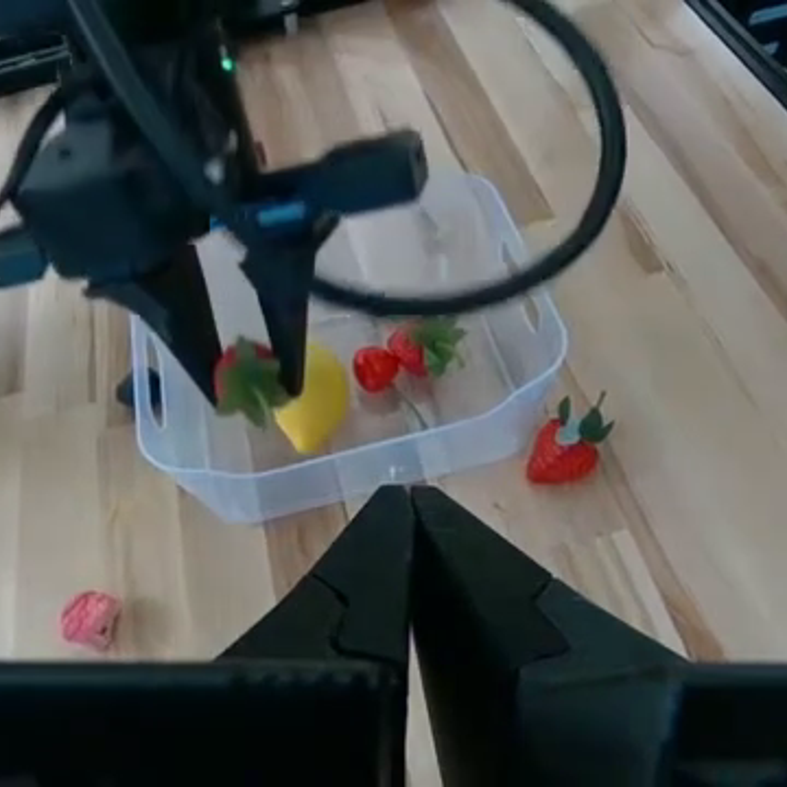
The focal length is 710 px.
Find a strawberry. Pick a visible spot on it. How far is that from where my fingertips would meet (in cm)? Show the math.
Where the fingertips would meet: pixel (421, 524), depth ~ 11.0 cm
Strawberry: pixel (571, 438), depth ~ 35.4 cm
Forward = object depth - fingertip depth = 35.4 - 11.0 = 24.4 cm
Right of the fingertips ~ 9.8 cm
Down from the fingertips ~ 0.0 cm
Distance = sqrt(forward**2 + right**2 + down**2) = sqrt(24.4**2 + 9.8**2 + 0.0**2) = 26.3 cm
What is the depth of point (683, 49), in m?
0.516
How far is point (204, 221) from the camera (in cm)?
26.4
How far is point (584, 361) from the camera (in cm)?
38.6
